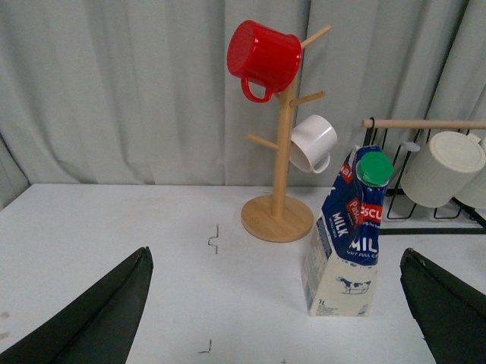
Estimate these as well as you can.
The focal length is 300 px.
Cropping away the half of the image with the milk carton at <339, 269>, which half would be kept, right or left?
Answer: left
If the arm reached for the image centre instead of the milk carton at <339, 269>, which way would it need to shift to reach the milk carton at <339, 269>, right or left?
Answer: right
If the red mug is ranked as less distant from the camera than the wooden mug tree, is that ranking correct or wrong?
Answer: correct
Would a depth camera at this viewpoint give the wooden mug tree a lesser depth reading than the red mug?
Answer: no
